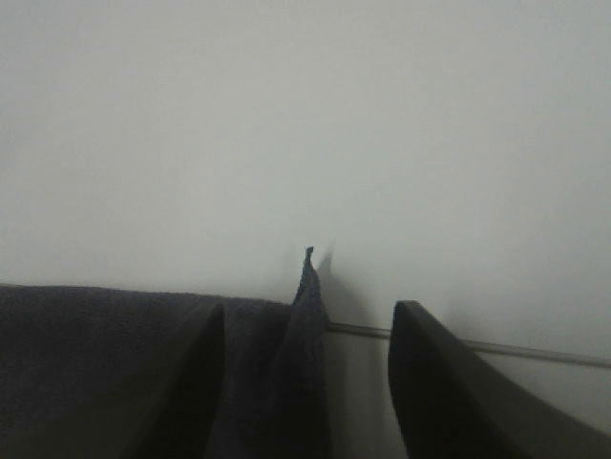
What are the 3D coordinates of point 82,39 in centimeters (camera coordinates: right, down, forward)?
(-13.4, -10.4, 29.0)

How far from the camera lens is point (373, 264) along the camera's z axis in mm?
153

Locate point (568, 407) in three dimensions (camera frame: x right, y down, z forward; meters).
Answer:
(0.064, 0.048, 0.118)

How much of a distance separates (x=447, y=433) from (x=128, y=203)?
0.530 feet

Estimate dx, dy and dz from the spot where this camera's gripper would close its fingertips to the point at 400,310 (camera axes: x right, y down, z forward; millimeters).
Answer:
(22, -9, -10)

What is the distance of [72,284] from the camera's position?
0.186 m

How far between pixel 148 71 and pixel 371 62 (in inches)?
4.75

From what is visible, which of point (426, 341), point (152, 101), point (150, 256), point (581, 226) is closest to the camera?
point (426, 341)

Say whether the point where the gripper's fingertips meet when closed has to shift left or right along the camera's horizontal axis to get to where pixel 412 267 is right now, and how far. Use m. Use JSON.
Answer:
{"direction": "right", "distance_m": 0.033}

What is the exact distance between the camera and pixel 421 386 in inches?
3.74

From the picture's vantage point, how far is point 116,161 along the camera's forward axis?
21.9 cm

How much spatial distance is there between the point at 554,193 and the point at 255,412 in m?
0.110

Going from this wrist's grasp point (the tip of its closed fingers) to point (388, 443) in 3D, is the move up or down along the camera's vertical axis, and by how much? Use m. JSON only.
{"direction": "down", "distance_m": 0.028}

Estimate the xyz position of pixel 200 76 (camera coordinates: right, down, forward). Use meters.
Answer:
(-0.051, -0.067, 0.235)

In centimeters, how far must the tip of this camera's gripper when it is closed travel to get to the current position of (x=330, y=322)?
2.8

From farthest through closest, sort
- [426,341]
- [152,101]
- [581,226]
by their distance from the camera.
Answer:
[152,101]
[581,226]
[426,341]

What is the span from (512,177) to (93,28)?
26.0 cm

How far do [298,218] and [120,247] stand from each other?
0.241ft

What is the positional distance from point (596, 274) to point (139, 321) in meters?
0.137

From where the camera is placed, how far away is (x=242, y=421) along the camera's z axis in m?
0.129

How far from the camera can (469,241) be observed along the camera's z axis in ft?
0.487

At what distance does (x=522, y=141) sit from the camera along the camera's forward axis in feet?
0.533

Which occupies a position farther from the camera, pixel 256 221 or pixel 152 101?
pixel 152 101

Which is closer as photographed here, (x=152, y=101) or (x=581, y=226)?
(x=581, y=226)

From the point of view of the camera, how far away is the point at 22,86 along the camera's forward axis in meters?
0.279

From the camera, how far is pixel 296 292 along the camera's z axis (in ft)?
0.507

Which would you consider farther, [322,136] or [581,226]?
[322,136]
